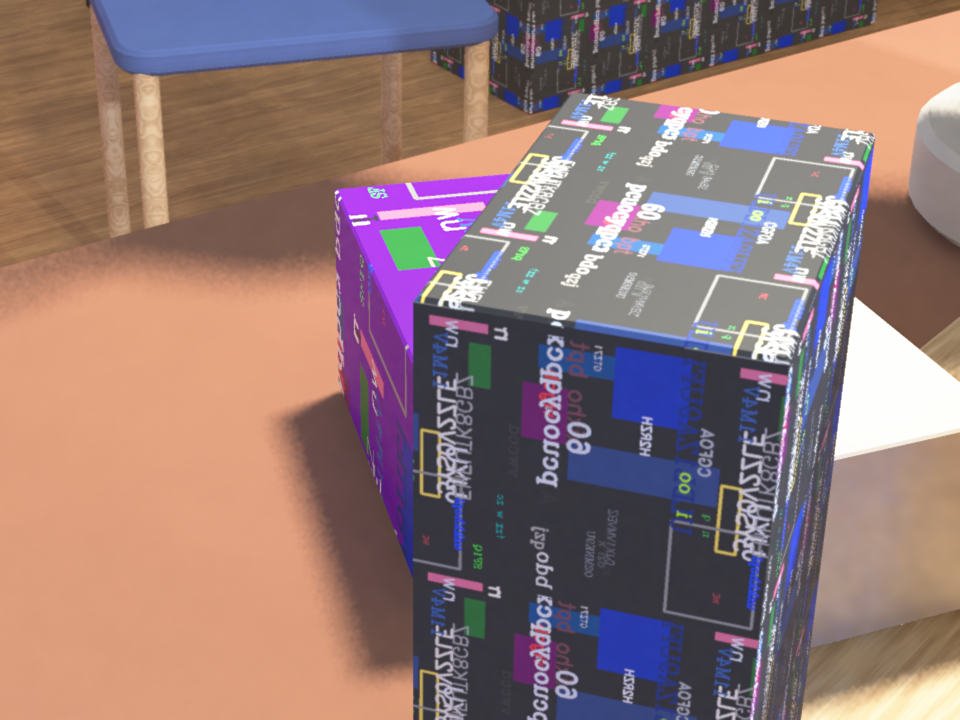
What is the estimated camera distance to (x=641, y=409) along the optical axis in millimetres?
315

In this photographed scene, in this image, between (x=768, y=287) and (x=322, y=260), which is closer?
(x=768, y=287)

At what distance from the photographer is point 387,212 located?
0.597m

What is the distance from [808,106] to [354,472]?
0.358 m

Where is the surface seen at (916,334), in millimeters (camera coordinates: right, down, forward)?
(155, -9, 689)

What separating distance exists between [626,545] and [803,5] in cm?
320.7

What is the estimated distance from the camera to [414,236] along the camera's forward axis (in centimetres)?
58.3

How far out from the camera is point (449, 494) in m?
0.335

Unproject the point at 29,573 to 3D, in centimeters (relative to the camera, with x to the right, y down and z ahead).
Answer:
(-12.9, 6.1, 55.6)

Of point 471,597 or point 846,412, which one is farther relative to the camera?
point 846,412

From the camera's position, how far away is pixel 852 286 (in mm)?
390

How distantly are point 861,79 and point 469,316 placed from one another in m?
0.624

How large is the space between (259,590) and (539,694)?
0.214m

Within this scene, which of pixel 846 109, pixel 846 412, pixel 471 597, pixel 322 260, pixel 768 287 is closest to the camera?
pixel 768 287

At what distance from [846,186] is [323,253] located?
0.399 metres

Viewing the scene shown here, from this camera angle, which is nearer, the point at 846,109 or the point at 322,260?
the point at 322,260

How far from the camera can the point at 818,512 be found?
1.323 ft

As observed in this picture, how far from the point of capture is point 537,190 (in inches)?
13.98

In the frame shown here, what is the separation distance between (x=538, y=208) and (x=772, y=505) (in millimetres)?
71

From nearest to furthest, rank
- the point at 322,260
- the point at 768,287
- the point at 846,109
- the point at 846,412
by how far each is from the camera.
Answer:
the point at 768,287
the point at 846,412
the point at 322,260
the point at 846,109

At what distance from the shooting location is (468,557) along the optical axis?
34.0cm

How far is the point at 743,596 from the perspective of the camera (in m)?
0.326

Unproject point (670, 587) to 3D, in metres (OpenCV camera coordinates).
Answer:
(0.032, 0.039, 0.330)
